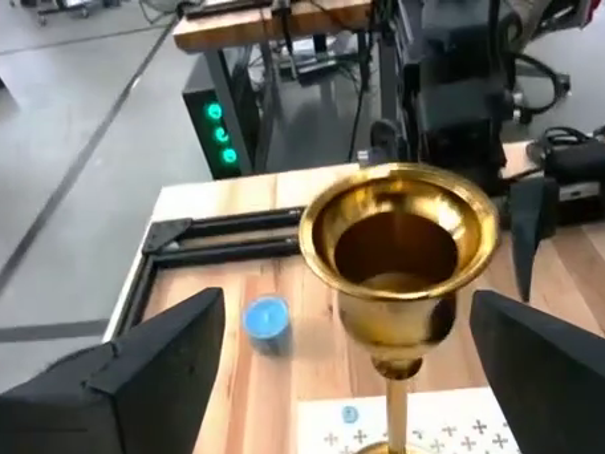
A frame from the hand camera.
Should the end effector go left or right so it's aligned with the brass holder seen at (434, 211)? right
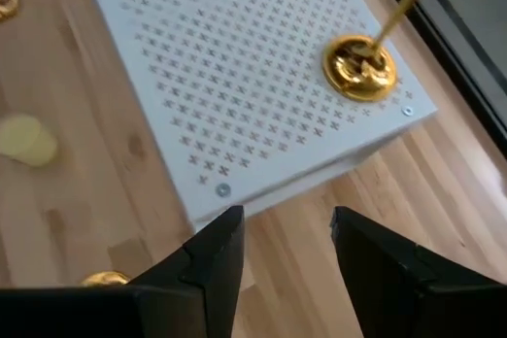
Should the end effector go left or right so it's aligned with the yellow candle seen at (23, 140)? left
